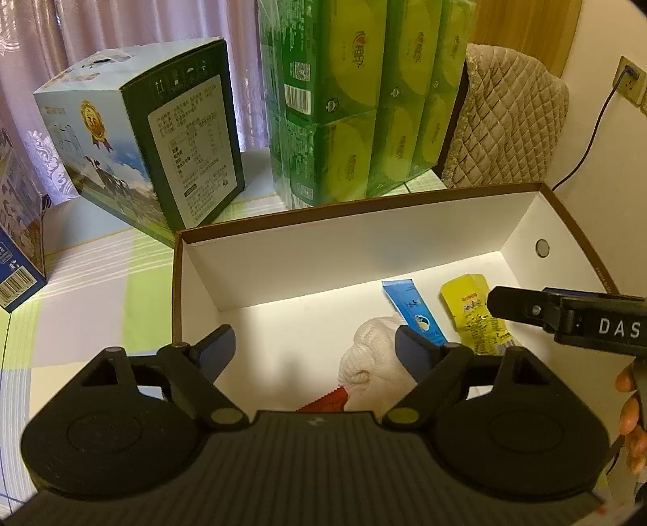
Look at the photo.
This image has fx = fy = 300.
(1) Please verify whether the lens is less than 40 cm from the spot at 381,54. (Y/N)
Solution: Y
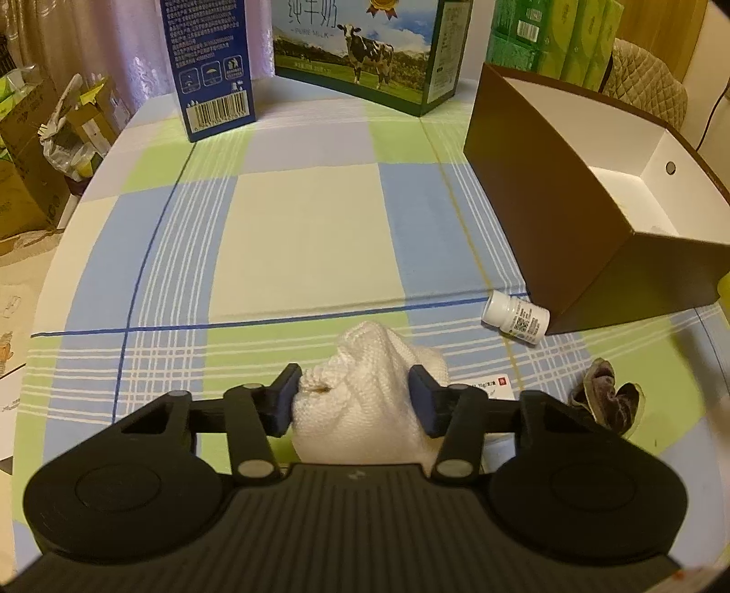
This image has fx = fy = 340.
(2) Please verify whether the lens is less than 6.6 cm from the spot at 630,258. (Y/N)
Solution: N
